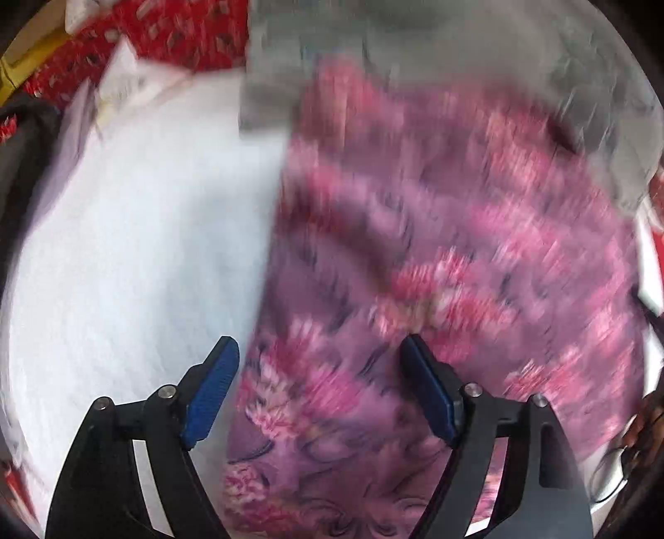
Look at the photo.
distance from camera to pixel 276,70	5.6 inches
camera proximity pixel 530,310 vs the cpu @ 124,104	Not visible
sensor-to-pixel 332,472 distance	3.4 inches
pixel of the pink-purple floral garment	436,270
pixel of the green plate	No green plate in this image
the white quilted bed cover @ 137,249 to pixel 498,281 dist	8.5 inches
